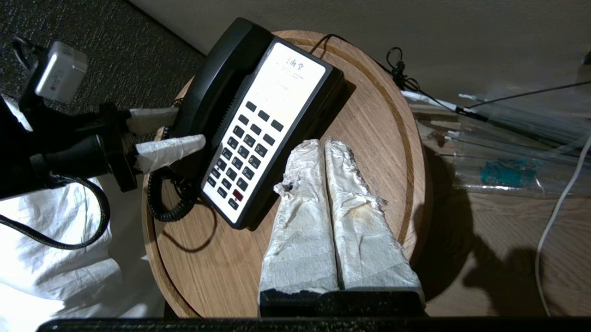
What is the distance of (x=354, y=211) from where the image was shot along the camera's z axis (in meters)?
0.088

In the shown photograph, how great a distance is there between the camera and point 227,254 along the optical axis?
1.247 feet

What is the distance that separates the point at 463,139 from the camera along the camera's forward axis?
716mm

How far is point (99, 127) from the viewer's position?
0.288 m

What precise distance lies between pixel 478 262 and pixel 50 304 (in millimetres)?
945

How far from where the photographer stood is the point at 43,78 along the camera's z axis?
24.8 centimetres

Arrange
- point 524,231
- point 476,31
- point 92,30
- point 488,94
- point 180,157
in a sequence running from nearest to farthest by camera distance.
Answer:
point 180,157 → point 476,31 → point 92,30 → point 488,94 → point 524,231

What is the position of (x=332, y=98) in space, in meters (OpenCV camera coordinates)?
(0.039, -0.076, 0.323)

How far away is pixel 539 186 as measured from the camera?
67.3 centimetres

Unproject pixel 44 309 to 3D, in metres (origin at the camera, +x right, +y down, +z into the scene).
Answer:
(-0.465, 0.262, 0.542)

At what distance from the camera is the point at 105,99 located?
534mm

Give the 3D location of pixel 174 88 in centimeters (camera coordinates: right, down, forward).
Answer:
(-26.9, -17.5, 64.9)

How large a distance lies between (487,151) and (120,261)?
861mm

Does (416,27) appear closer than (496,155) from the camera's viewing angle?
Yes

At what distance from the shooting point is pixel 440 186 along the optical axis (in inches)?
31.75

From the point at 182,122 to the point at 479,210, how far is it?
74.9cm

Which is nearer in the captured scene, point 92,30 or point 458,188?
point 92,30

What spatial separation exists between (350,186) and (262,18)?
511mm

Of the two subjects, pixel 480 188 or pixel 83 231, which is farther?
pixel 480 188

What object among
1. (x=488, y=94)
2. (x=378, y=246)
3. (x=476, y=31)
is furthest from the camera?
(x=488, y=94)

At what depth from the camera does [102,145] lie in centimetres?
28.2

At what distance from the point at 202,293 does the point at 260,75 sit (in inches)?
11.36

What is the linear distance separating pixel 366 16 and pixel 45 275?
0.711m
